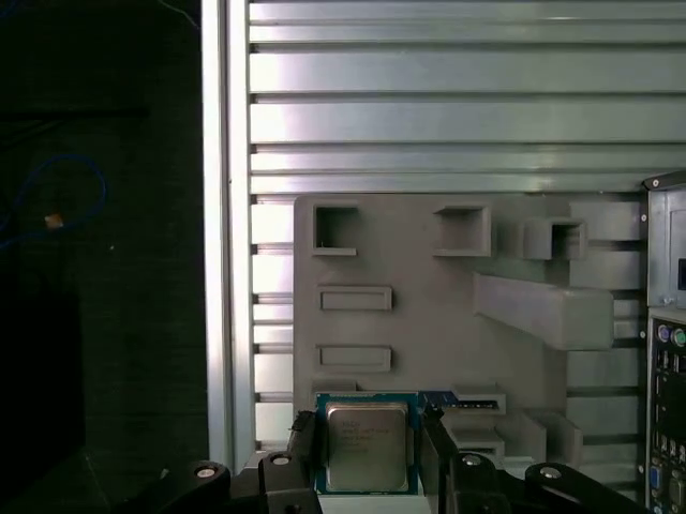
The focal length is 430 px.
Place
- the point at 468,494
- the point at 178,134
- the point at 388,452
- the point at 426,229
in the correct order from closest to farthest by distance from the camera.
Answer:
the point at 468,494 → the point at 388,452 → the point at 426,229 → the point at 178,134

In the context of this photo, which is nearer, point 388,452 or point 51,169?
point 388,452

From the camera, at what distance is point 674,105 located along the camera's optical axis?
338 mm

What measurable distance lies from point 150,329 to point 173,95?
2.153ft

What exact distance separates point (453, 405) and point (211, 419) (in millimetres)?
192

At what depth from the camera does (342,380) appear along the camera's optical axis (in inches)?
13.20

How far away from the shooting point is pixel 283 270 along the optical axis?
0.342m

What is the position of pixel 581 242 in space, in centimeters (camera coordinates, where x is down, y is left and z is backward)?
(-1.4, -16.9, -29.7)

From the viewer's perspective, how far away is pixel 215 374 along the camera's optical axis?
0.342m

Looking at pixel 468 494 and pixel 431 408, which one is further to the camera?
pixel 431 408

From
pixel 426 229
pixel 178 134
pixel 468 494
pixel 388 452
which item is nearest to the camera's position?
pixel 468 494

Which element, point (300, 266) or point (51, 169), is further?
point (51, 169)

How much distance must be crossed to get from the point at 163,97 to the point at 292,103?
100.5 centimetres

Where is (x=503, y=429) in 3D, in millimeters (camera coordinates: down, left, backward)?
(134, -129, -337)

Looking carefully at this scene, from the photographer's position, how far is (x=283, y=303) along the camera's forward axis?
1.129 feet

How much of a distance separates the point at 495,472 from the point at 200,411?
1.242m

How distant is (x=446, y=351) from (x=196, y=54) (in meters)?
1.156

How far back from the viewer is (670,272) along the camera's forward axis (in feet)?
1.071

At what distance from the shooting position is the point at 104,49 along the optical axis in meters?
1.172

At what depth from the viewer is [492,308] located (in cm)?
30.1

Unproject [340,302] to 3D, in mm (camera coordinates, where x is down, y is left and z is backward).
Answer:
(30, 1, -326)

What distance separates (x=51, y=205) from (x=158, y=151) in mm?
341

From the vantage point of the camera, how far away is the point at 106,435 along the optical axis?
1.204 metres
